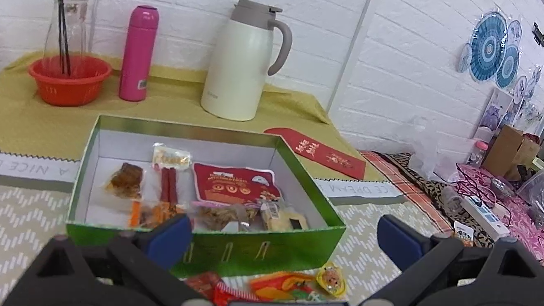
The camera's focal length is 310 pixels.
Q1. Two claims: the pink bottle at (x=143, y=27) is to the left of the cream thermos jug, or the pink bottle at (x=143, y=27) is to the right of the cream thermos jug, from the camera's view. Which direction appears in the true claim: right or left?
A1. left

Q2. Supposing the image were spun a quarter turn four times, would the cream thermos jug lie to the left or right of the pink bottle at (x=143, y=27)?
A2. right

